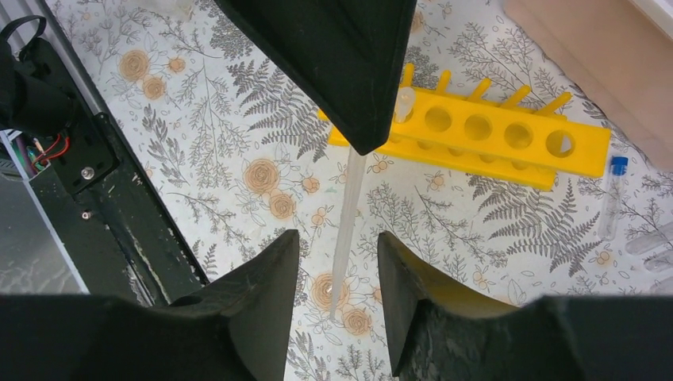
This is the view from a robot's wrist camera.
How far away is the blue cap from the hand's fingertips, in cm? 33.6 centimetres
